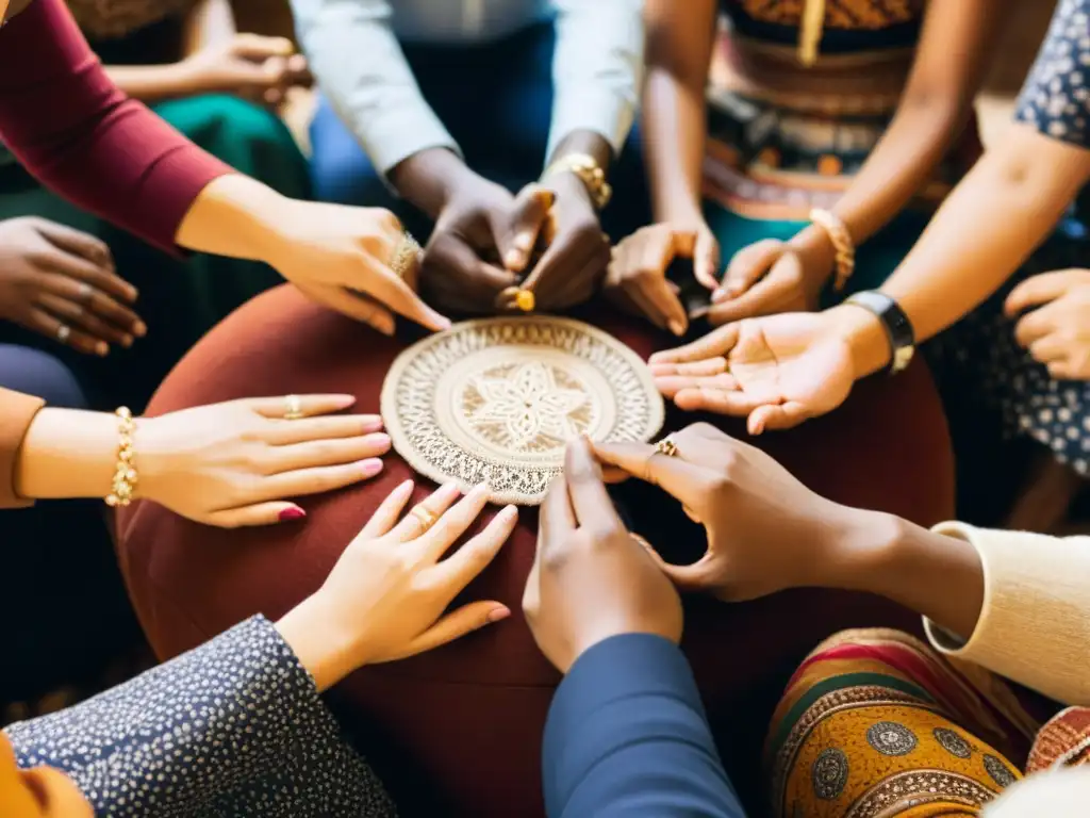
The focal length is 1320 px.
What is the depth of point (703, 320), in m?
0.956
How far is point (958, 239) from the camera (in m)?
0.977
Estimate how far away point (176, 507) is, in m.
0.822
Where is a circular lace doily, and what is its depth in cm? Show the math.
Position in the image: (514, 401)
Edges: (383, 418), (654, 385)
Apparent size = sqrt((654 - 383)**2 + (418 - 385)**2) = 273 px
True size ~ 17.9 cm
Distance = focal length * true size / apparent size = 1320 * 17.9 / 273 = 86.5 cm
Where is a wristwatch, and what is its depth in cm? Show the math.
Position in the image: (890, 325)
Edges: (868, 290), (910, 360)
Apparent size = sqrt((910 - 868)**2 + (360 - 290)**2) = 82 px
True size ~ 5.7 cm
Distance = focal length * true size / apparent size = 1320 * 5.7 / 82 = 91.8 cm
